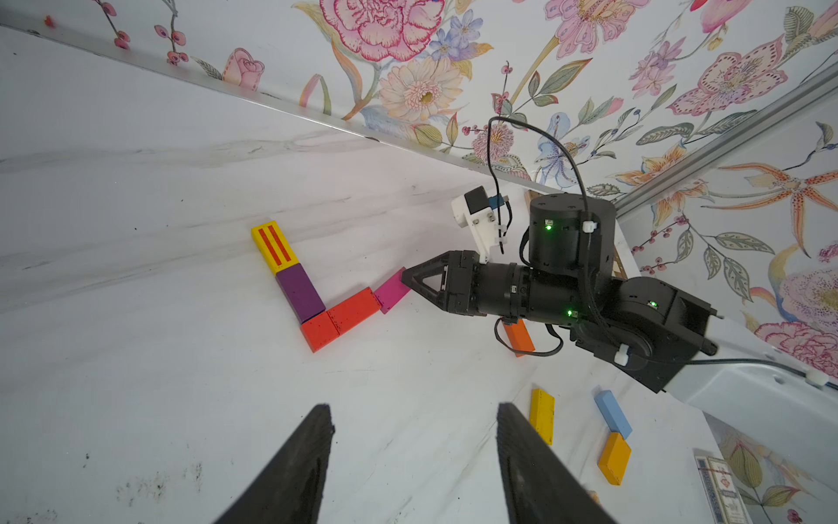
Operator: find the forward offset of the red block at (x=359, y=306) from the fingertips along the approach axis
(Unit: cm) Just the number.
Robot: 22.5
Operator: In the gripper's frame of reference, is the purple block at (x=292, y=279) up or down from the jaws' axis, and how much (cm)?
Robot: 8.2 down
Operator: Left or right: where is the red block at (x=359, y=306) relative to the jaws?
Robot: left
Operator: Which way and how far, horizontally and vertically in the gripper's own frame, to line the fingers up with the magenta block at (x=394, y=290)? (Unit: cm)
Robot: 2.7 to the left / 12.1 down
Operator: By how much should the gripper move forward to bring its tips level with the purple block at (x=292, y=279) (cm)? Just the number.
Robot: 22.0
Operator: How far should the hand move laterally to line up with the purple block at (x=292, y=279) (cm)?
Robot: 13.7 to the left
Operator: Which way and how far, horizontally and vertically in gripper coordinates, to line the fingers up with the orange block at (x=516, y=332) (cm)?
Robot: 15.1 to the right / 20.4 down
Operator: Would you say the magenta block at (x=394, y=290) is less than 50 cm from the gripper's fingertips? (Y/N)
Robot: Y.
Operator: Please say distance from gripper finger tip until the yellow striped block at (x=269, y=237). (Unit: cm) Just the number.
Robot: 30.2
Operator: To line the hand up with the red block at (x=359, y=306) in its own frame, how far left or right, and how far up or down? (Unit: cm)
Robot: 6.7 to the left / 12.1 down
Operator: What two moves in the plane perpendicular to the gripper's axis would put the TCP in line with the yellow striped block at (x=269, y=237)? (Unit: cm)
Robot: 16.8 to the left / 4.7 down
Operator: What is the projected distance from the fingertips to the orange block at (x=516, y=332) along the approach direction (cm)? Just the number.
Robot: 27.9
